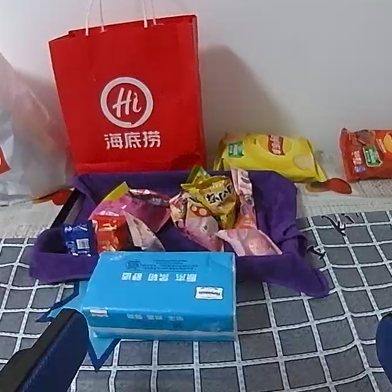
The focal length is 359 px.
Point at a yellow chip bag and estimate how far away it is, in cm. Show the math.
Pixel: (273, 154)
Opposite edges: (218, 147), (319, 162)
Apparent size = √((319 − 218)² + (162 − 147)²) = 102 px
Physical size ≈ 17.7 cm
Depth = focal length × physical size ÷ apparent size = 359 × 17.7 ÷ 102 = 62.3 cm
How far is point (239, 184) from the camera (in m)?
0.531
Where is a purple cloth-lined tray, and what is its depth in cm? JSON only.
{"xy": [277, 200], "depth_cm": 51.6}
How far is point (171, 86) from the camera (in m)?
0.503
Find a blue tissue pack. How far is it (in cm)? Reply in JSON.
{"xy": [162, 293], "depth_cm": 34.0}
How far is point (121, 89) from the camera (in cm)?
50.4
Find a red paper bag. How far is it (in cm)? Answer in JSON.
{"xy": [126, 96], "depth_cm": 51.2}
